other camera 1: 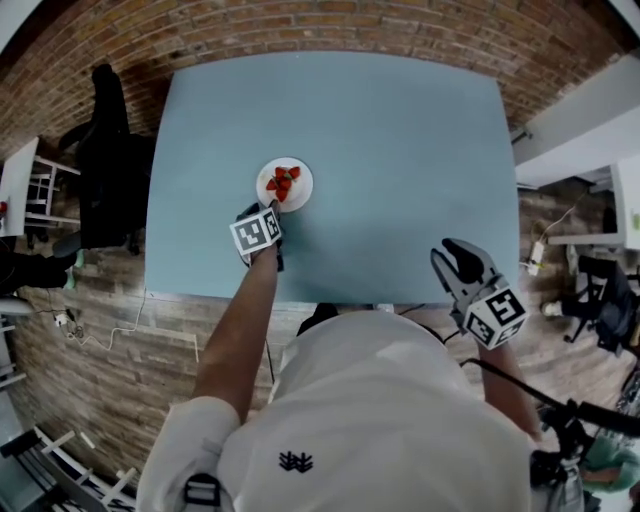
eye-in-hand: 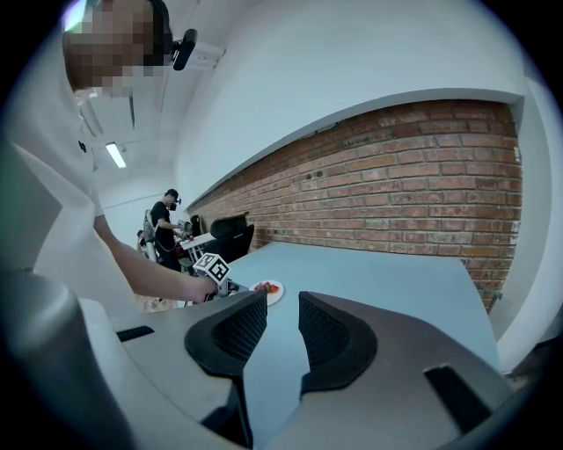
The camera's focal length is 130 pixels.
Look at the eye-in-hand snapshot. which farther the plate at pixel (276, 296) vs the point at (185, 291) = the plate at pixel (276, 296)
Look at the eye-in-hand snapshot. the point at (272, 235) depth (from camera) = 43.2 inches
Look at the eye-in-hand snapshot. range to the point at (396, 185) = 18.3 inches
